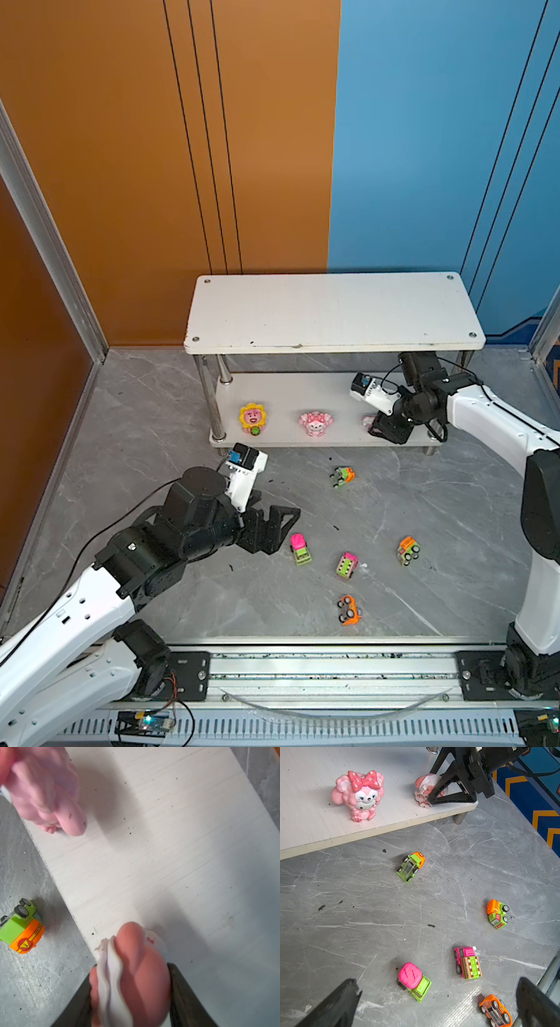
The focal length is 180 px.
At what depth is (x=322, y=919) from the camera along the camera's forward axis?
268 millimetres

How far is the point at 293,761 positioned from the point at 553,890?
0.62 m

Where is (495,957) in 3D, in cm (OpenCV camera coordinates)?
(14.3, 12.4, 32.2)

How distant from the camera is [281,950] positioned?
0.24 m

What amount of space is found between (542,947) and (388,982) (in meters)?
0.33

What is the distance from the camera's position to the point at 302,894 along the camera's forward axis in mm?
275

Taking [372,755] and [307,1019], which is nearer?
[307,1019]

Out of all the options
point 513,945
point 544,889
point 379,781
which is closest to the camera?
point 379,781

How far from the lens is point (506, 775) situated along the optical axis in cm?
66.8

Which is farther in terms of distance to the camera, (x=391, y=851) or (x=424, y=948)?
(x=391, y=851)

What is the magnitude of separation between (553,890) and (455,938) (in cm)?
34.9

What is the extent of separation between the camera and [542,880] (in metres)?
0.47

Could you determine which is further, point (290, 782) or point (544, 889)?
point (544, 889)

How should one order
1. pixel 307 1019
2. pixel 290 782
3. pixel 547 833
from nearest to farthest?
pixel 307 1019, pixel 290 782, pixel 547 833

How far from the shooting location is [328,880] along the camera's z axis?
0.29 m

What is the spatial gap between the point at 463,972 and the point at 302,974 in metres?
0.22

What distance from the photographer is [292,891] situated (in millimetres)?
274

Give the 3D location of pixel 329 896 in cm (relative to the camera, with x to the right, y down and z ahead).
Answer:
(-13.6, 1.3, 28.5)

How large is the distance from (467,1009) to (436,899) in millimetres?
176

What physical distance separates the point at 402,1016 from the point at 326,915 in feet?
0.56

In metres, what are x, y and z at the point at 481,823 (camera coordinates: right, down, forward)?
(0.178, -0.168, 0.490)

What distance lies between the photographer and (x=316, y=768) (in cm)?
30.1

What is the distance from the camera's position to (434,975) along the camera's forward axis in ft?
0.91
